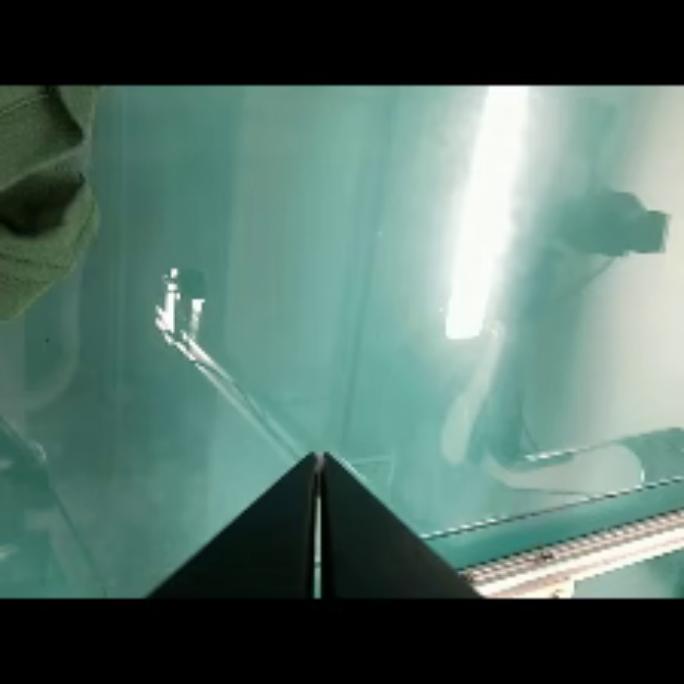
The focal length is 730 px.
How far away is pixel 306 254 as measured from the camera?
0.334m

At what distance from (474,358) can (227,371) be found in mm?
146

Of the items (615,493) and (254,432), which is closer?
(254,432)

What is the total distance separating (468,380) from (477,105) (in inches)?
5.78

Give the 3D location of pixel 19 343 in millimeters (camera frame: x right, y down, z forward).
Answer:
(-117, -4, 288)

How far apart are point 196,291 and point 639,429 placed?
1.110ft

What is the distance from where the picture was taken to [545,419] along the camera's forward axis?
457 millimetres

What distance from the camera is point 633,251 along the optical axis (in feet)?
1.432

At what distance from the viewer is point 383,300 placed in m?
0.363

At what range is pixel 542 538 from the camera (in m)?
0.491

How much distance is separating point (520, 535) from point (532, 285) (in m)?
0.172

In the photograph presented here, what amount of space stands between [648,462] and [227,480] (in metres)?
0.322

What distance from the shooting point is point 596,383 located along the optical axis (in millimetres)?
468

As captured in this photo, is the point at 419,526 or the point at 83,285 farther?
the point at 419,526

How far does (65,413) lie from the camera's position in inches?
12.09

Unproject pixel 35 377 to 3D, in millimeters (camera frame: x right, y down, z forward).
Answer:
(-114, 9, 295)

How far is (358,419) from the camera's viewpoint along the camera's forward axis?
382 mm

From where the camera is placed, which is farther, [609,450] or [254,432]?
[609,450]

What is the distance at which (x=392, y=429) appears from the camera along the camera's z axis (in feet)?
1.297

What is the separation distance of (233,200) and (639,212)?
0.829 feet

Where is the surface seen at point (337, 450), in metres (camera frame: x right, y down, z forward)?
(0.010, 0.050, 0.382)
